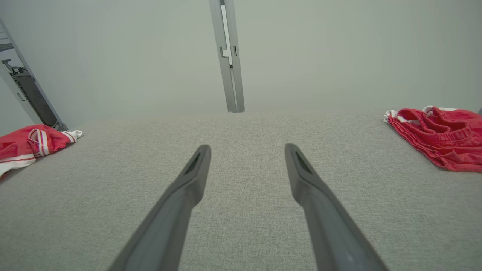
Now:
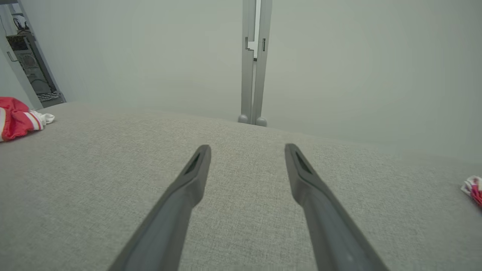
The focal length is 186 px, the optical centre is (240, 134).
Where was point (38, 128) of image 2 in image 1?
[73, 140]
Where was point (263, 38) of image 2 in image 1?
[234, 46]
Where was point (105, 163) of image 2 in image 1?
[136, 149]
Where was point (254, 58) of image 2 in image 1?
[230, 65]
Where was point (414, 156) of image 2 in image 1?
[353, 109]
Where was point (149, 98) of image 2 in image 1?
[146, 113]
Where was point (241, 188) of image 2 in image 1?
[233, 144]
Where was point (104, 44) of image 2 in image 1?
[100, 74]
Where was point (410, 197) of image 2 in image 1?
[344, 130]
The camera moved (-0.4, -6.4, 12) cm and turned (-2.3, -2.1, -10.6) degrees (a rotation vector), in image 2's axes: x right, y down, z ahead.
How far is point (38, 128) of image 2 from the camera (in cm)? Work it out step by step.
In image 1: (73, 140)
Lens distortion: too large to triangulate
Depth ~ 33.2 cm
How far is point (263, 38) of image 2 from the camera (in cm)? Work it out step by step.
In image 1: (234, 46)
Lens distortion: small
With the camera's turn undone = (234, 46) rotated by (2.3, 2.1, 10.6) degrees = (258, 38)
Parallax in x = 258 - 263 = -5 px, too small to triangulate
Depth ~ 55.1 cm
